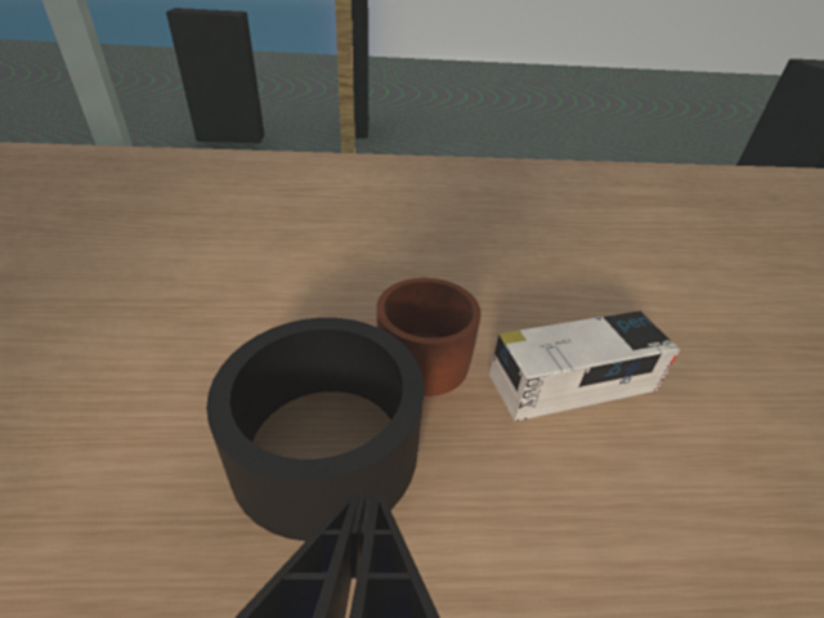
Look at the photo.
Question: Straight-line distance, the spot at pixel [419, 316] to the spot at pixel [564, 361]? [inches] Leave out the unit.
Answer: 3.8

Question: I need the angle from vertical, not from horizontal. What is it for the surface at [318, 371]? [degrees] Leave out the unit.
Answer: 0

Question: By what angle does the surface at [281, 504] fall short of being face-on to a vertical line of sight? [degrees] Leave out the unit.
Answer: 90

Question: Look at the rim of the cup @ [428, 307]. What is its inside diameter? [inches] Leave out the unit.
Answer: 2.0

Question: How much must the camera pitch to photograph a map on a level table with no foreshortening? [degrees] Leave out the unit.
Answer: 51

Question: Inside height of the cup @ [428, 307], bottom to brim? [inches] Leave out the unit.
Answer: 1.6

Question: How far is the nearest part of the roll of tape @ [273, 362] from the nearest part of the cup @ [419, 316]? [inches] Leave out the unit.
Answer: 0.2

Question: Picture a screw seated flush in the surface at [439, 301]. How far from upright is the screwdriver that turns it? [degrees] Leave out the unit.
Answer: 89

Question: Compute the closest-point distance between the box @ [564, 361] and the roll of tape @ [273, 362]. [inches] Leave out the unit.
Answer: 2.2

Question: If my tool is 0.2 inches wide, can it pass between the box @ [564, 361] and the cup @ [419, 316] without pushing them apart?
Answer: Yes.

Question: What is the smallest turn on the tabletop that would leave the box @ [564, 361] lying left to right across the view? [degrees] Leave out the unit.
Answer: 16

